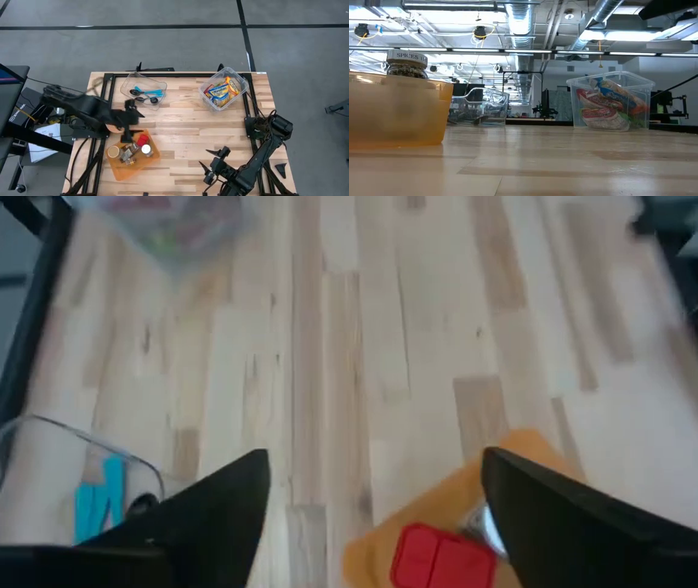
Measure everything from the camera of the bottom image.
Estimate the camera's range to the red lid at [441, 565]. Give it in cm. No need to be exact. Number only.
26
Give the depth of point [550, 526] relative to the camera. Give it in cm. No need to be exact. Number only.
8
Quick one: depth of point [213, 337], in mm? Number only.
450
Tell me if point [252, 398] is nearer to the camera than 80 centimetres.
yep
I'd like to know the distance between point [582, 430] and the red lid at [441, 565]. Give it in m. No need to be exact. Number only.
0.20
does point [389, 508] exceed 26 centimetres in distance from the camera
yep
